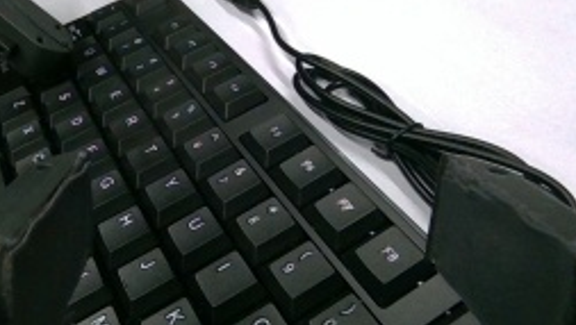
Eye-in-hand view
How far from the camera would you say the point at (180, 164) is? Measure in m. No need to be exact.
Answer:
about 0.17 m
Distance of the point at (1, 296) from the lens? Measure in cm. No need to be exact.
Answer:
about 6 cm
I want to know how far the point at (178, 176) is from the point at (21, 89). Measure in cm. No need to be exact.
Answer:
about 10 cm
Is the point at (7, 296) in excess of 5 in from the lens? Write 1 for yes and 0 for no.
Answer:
0
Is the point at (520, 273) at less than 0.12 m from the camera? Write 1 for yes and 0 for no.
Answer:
1
